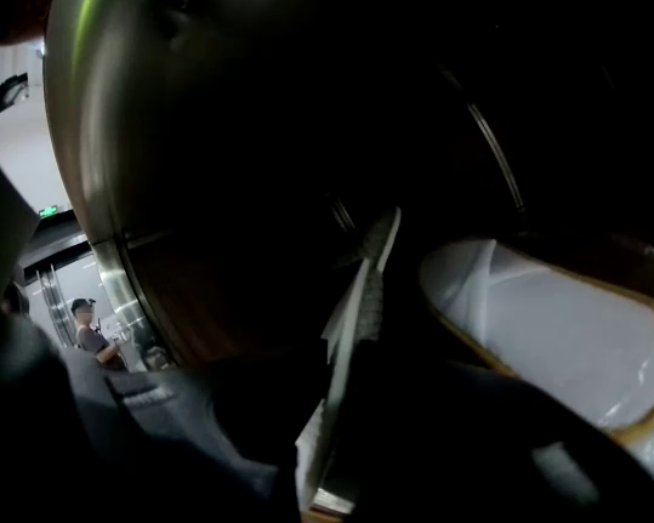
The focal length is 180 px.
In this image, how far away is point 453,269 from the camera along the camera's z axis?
153 mm

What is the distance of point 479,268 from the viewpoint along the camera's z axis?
0.382 feet

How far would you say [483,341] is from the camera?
0.291 feet

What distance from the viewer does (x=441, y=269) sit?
0.173 meters

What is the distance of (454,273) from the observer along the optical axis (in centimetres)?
14.8

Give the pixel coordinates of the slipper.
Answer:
(559, 341)

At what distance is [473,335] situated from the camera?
0.098 metres

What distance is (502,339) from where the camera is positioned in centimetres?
7.7

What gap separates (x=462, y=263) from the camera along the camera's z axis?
0.468ft
